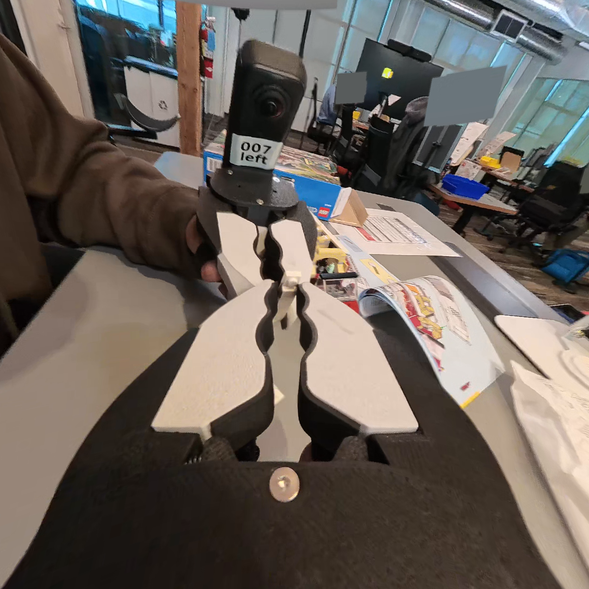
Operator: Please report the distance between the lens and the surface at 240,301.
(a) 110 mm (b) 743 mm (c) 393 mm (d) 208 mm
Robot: (a) 110 mm
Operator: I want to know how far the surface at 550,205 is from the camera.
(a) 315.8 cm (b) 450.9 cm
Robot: (a) 315.8 cm
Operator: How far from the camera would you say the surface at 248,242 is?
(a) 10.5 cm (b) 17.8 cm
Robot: (b) 17.8 cm
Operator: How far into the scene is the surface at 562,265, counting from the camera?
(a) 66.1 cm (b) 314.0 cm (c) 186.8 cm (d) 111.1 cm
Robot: (b) 314.0 cm
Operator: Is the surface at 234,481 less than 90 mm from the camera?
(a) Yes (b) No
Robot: (a) Yes
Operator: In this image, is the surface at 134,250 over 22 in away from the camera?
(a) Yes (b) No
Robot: (b) No
